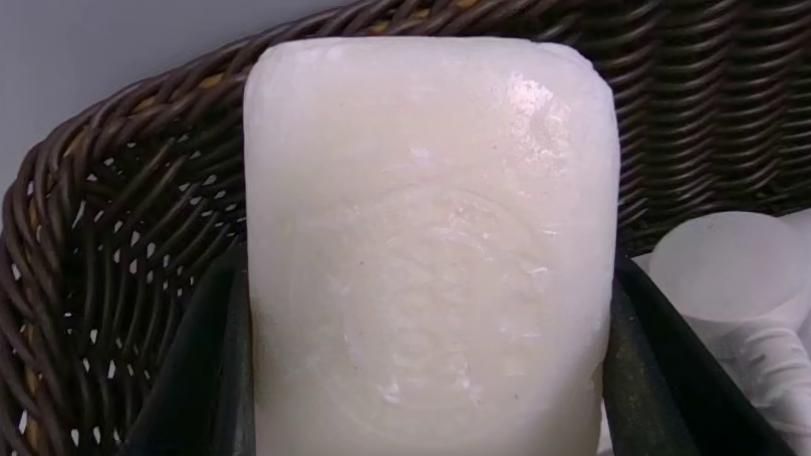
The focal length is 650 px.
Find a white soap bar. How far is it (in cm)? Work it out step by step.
Location: (435, 148)
Endpoints: (250, 298), (610, 292)
Size in pixels = sqrt((610 - 250)^2 + (298 - 292)^2) = 360 px
Physical size: about 5.8 cm
Distance = focal length * physical size / size in pixels = 650 * 5.8 / 360 = 10.5 cm
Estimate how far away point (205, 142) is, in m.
0.161
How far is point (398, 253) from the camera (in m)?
0.099
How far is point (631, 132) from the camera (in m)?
0.183
